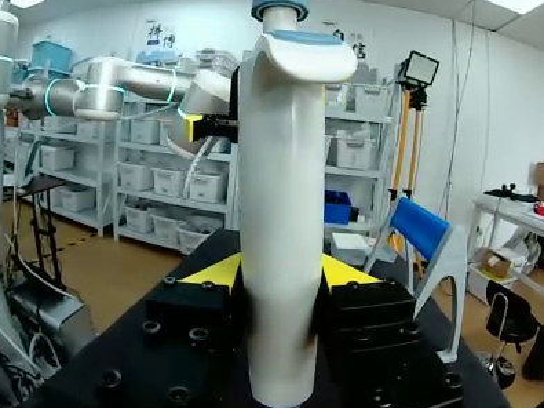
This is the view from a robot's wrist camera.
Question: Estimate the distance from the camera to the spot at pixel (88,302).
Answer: 1.54 metres

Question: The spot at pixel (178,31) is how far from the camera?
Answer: 2.59 metres

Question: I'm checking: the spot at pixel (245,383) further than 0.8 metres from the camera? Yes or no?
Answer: no

